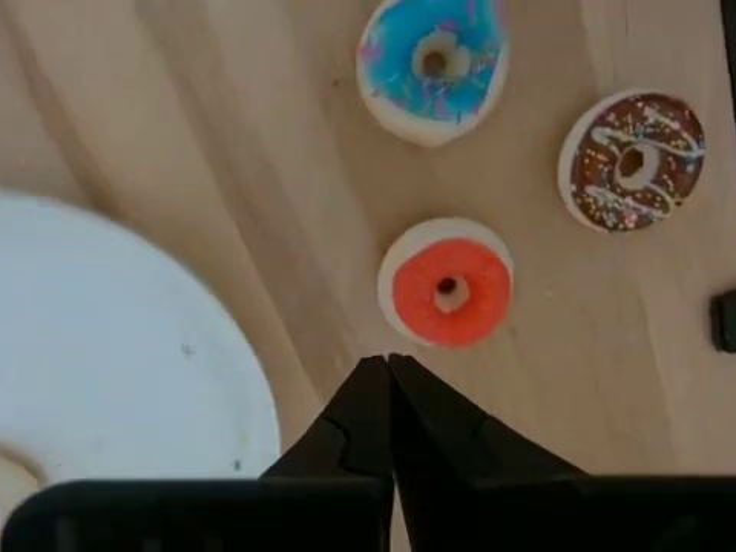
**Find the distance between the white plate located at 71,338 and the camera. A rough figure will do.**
19 centimetres.

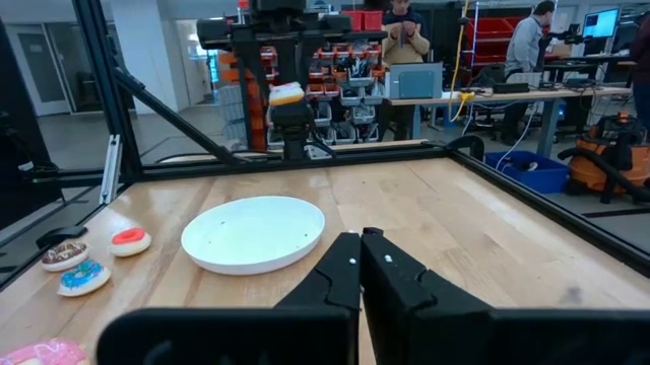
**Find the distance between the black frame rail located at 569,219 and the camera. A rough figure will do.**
45 centimetres.

